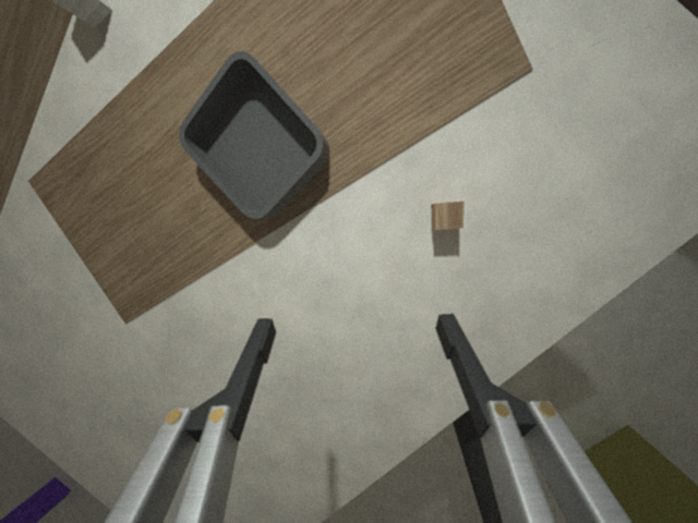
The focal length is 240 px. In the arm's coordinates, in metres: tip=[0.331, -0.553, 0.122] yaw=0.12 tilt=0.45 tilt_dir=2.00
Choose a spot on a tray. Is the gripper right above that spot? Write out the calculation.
Tray: pixel (253, 138)
Where the gripper would land: (372, 266)
Offset right in the picture ≈ -0.119 m
Offset up in the picture ≈ 0.133 m
Picture right, in the arm's axes = (cos(yaw), sin(yaw)) = (cos(0.12), sin(0.12)) = (0.993, 0.120)
Picture up, in the arm's axes = (-sin(yaw), cos(yaw)) = (-0.120, 0.993)
Move = offset right × picture right + offset up × picture up = -0.119 × (0.993, 0.120) + 0.133 × (-0.120, 0.993) = (-0.134, 0.118) m
Target = tip + move = (0.331, -0.553) + (-0.134, 0.118) = (0.197, -0.435) m
Distance to move = √((-0.134)² + 0.118²) = 0.179 m
Lined up (within 0.02 m)? 0.179 ≥ 0.02, so no
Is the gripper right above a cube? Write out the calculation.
Cube: pixel (447, 216)
Where the gripper would land: (372, 266)
Offset right in the picture ≈ 0.068 m
Offset up in the picture ≈ 0.050 m
Picture right, in the arm's axes = (cos(yaw), sin(yaw)) = (cos(0.12), sin(0.12)) = (0.993, 0.120)
Picture up, in the arm's axes = (-sin(yaw), cos(yaw)) = (-0.120, 0.993)
Move = offset right × picture right + offset up × picture up = 0.068 × (0.993, 0.120) + 0.050 × (-0.120, 0.993) = (0.062, 0.058) m
Target = tip + move = (0.331, -0.553) + (0.062, 0.058) = (0.393, -0.495) m
Distance to move = √(0.062² + 0.058²) = 0.085 m
Lined up (within 0.02 m)? 0.085 ≥ 0.02, so no
